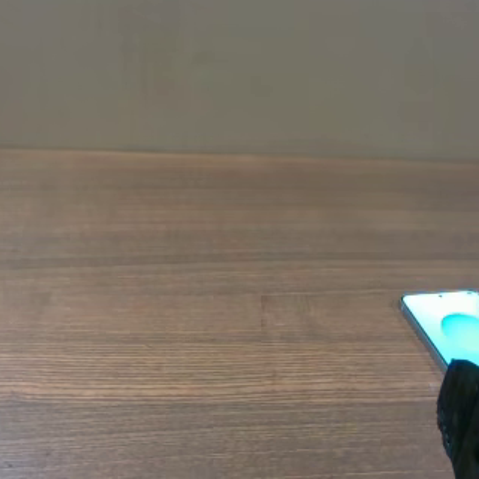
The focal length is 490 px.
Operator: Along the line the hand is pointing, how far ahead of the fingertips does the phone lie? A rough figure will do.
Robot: 21 cm
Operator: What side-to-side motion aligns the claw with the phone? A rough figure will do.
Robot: right: 18 cm
